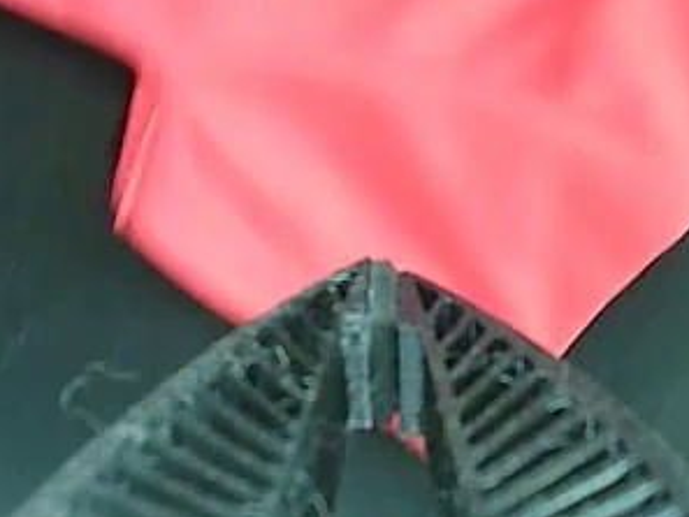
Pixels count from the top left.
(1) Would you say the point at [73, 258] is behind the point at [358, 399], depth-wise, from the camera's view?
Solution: yes
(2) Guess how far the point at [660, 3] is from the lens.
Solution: roughly 258 millimetres
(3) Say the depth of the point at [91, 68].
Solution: roughly 275 millimetres
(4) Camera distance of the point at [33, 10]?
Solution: roughly 272 millimetres
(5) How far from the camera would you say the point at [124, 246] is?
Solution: roughly 286 millimetres
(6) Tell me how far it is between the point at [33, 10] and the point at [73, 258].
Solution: roughly 66 millimetres
